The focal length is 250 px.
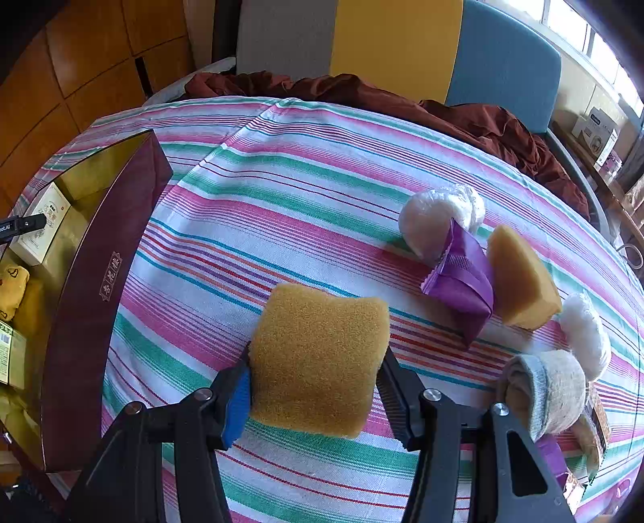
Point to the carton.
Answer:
[42,234]

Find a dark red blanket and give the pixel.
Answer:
(502, 120)

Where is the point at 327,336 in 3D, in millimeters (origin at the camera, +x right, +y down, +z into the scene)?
(4, 23, 99)

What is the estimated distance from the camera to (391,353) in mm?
98

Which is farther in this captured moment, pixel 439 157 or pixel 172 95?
pixel 172 95

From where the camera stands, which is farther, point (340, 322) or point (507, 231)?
point (507, 231)

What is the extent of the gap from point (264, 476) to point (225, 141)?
28.4cm

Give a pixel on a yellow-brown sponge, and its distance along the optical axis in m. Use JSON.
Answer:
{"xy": [317, 362], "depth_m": 0.094}

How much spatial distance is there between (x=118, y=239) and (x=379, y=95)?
342 millimetres

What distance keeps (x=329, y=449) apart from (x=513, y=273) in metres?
0.147

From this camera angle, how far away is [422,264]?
156 millimetres

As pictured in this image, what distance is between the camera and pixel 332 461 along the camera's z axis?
0.100m

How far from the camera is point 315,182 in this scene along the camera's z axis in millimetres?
189

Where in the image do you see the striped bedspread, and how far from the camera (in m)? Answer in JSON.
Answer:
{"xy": [281, 193], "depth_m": 0.182}

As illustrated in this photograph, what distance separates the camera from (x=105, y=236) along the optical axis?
11.8 cm

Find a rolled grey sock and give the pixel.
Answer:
(552, 390)

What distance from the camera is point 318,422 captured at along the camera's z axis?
8.8cm

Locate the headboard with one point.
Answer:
[395, 44]

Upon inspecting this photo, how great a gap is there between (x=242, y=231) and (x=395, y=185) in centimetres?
13.0

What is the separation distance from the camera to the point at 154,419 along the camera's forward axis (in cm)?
6.0

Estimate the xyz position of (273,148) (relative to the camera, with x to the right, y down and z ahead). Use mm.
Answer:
(-42, -129, 214)

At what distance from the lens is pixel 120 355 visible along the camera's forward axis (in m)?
0.120
